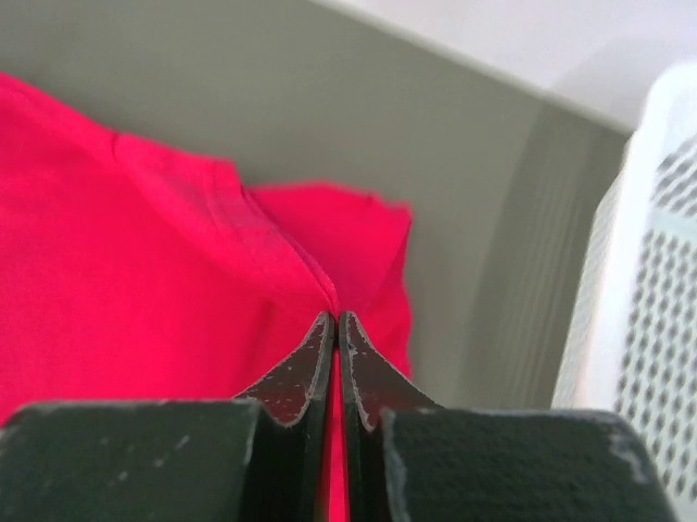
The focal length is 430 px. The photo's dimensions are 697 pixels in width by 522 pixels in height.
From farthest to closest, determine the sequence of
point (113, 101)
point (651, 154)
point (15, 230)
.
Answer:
point (113, 101)
point (15, 230)
point (651, 154)

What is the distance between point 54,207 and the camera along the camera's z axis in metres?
0.27

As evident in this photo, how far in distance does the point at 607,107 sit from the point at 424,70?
14.3cm

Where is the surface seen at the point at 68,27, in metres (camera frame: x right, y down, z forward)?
(-0.218, -0.184, 0.328)

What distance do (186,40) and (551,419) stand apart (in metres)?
0.38

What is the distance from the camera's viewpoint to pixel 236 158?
0.31m

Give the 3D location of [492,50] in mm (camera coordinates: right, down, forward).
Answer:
(110, -163, 322)

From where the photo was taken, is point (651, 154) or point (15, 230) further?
point (15, 230)

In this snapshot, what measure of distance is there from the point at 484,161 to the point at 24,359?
1.077 ft

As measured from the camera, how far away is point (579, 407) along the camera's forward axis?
19.0 cm

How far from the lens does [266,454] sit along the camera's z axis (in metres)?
0.04

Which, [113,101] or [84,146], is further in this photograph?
[113,101]

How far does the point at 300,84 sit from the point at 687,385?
347mm

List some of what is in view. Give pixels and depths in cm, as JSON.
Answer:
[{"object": "basket wall", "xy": [653, 272], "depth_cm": 30.3}, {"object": "t-shirt", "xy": [142, 261], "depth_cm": 26.5}]

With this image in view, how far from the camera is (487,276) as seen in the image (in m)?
0.30

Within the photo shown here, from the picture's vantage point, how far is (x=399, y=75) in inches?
13.32

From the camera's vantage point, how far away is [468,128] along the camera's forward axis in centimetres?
33.0

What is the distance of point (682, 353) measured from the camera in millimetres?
288
